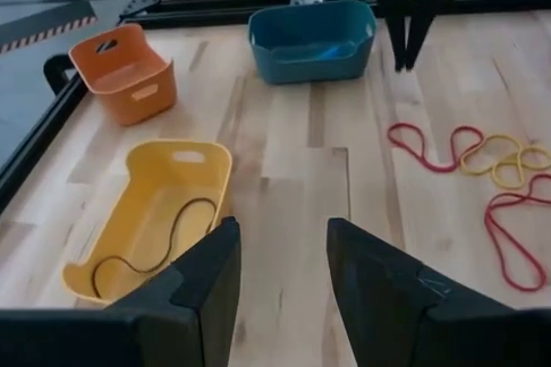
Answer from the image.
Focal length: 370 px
<question>To get to the orange basket located at <146, 96> in this view, which way must the blue basket located at <312, 39> slide, left or right?
(1) right
(2) left</question>
<answer>(2) left</answer>
<question>Given a 10 in finger opening, is the blue basket located at <312, 39> narrow enough?
(1) No
(2) Yes</question>
<answer>(2) Yes</answer>
<question>Does the orange basket located at <146, 96> have a width smaller than 2.3 in?
(1) No
(2) Yes</question>
<answer>(1) No</answer>
<question>Using the blue basket located at <312, 39> as the anchor, say whether the yellow basket located at <178, 170> is right or left of it in the image.
(1) left
(2) right</question>
<answer>(1) left</answer>
